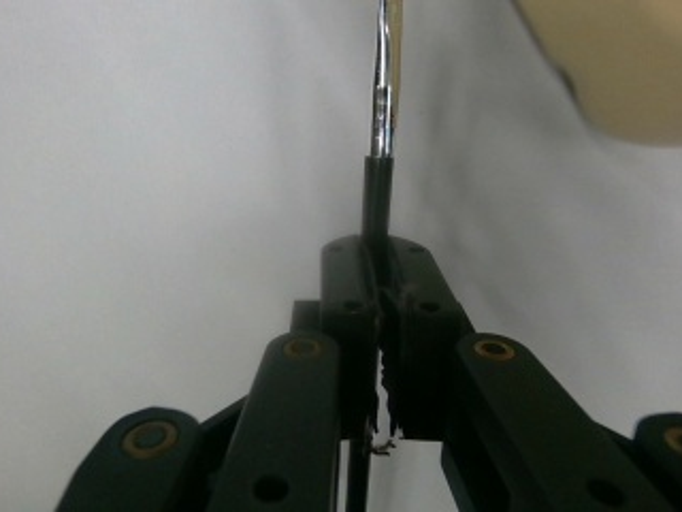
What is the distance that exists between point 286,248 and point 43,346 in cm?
8.0

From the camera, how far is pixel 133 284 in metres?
0.134

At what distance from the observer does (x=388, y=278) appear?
100mm

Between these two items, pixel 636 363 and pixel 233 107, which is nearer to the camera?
pixel 233 107

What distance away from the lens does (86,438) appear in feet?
0.469

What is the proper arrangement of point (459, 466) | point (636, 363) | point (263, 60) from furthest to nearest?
point (636, 363) > point (263, 60) > point (459, 466)

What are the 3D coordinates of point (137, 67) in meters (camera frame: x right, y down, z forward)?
(-0.055, -0.051, 0.123)

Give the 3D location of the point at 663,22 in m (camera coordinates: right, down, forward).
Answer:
(0.059, -0.043, 0.086)

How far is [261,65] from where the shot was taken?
12.6cm

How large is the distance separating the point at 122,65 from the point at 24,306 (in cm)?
7.6

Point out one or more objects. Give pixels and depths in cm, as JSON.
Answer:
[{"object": "thin utensil", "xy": [376, 197], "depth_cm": 10.6}]

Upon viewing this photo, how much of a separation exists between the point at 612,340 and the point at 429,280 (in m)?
0.095

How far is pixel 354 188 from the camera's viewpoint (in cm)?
13.4

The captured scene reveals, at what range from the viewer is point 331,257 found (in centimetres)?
10.4

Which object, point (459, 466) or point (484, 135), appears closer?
point (459, 466)

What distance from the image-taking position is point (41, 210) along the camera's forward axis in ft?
0.421

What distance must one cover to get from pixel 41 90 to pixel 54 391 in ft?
0.291

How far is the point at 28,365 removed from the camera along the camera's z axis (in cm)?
13.7
